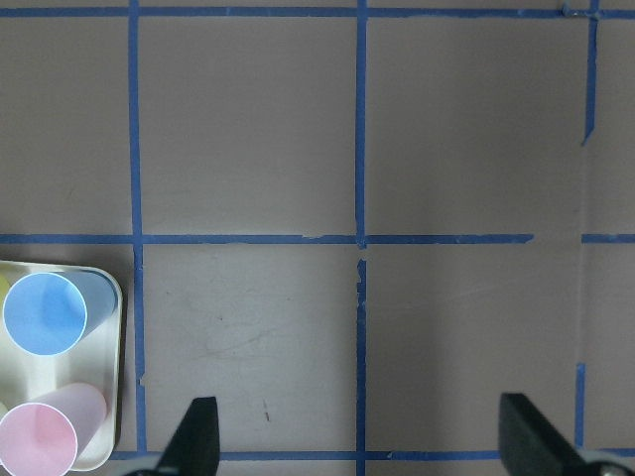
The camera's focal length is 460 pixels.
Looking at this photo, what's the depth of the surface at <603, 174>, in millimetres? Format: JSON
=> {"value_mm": 491}
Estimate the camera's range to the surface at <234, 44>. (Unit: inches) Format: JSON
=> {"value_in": 19.0}
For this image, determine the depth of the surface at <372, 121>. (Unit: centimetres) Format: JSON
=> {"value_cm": 48.7}
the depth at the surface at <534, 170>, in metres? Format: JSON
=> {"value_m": 0.490}
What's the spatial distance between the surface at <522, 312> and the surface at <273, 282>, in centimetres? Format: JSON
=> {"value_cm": 27.2}
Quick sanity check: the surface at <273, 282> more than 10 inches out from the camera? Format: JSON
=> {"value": true}
